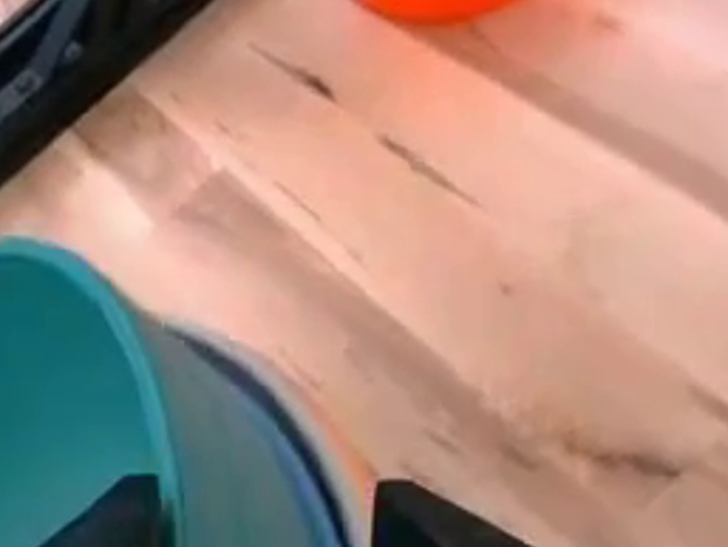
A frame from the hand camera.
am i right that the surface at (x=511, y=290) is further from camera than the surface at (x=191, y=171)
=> No
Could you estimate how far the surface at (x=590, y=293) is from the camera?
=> 29.3 cm
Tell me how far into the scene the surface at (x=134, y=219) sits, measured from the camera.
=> 37.1 cm
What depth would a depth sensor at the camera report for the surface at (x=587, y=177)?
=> 31.8 cm
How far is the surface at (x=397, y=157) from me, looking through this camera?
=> 34.7 cm
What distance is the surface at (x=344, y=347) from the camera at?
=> 30.8 cm
